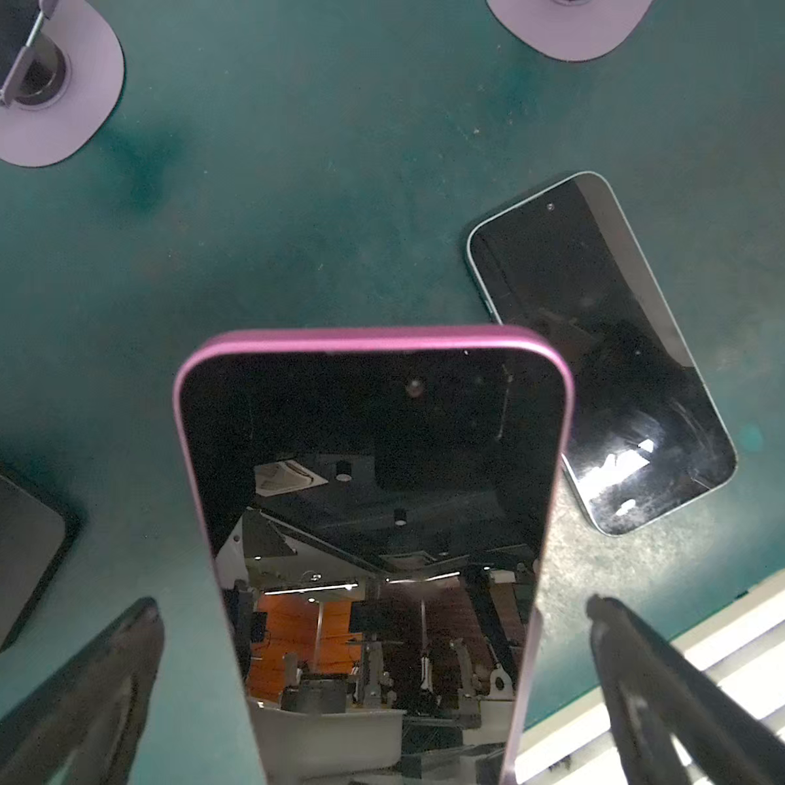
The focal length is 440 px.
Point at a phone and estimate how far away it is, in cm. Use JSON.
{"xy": [562, 273], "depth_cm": 20.1}
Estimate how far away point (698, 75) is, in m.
0.213
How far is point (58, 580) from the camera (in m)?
0.204
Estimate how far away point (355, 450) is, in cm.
8.2
